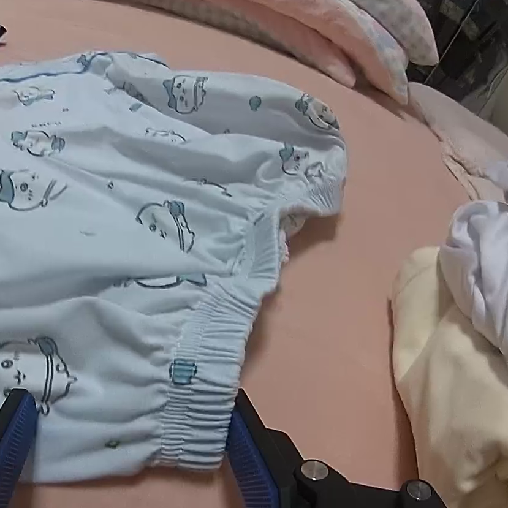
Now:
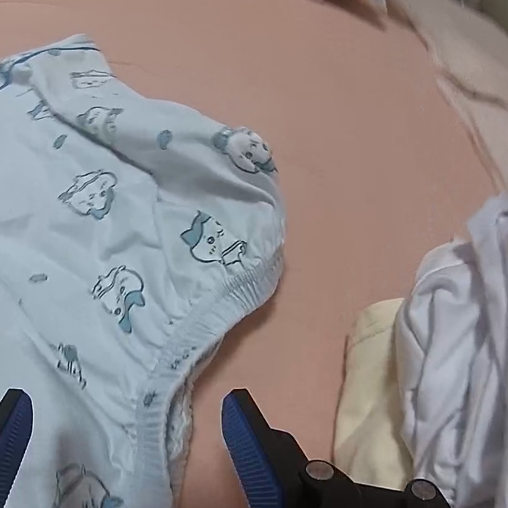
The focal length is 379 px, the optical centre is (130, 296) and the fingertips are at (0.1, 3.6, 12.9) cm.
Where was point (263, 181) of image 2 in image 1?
[335, 134]
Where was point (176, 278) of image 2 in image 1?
[260, 184]
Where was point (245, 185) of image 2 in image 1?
[321, 135]
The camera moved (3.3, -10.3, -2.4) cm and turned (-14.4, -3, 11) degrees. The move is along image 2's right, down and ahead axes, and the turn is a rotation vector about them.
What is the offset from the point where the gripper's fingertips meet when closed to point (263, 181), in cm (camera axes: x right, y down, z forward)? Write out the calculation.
In image 1: (335, 134)
Lens distortion: too large to triangulate
Depth ~ 19.2 cm
Right of the camera ~ 7.3 cm
Down from the camera ~ -6.3 cm
From the fingertips = (right, down, depth) - fingertips = (7.3, -6.3, 19.2) - (0.1, 3.6, 12.9) = (7.2, -9.9, 6.3) cm
Is that point where the fingertips would close? no
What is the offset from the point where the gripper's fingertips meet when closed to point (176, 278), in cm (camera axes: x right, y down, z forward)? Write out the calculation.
In image 1: (260, 184)
Lens distortion: large, but it has little effect on this depth
Corrected for the turn = (260, 184) rotated by (14.4, 3, -11) degrees = (263, 37)
Disparity in y = 37 - 278 = -241 px
Pixels from centre = 37 - 296 = -259 px
Depth = (focal length * move down - pixels from centre * move ahead) / disparity = (379 * (-10.3) - (-259) * (-2.4)) / (-241) = (-3903.7 - 621.6) / (-241) = -4525.3 / (-241) = 18.8 cm
Right of the camera = (x - centre x) * depth / focal length = (176 - 130) * 18.8 / 379 = 2.3 cm
Down from the camera = (y - centre y) * depth / focal length = (278 - 296) * 18.8 / 379 = -0.9 cm
From the fingertips = (right, down, depth) - fingertips = (2.3, -0.9, 18.8) - (0.1, 3.6, 12.9) = (2.2, -4.5, 5.9) cm
Is that point where the fingertips would close? no
